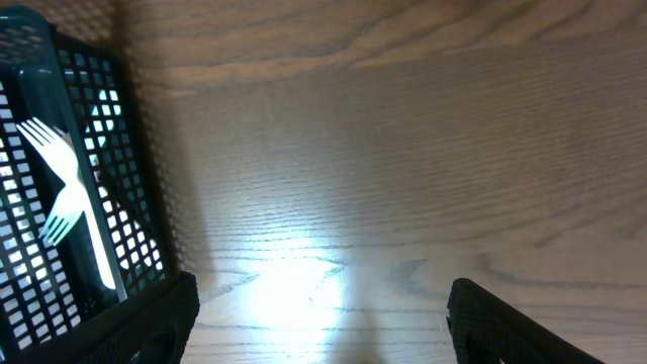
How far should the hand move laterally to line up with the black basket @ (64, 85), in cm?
left by 17.2

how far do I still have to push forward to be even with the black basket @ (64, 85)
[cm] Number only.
15.0

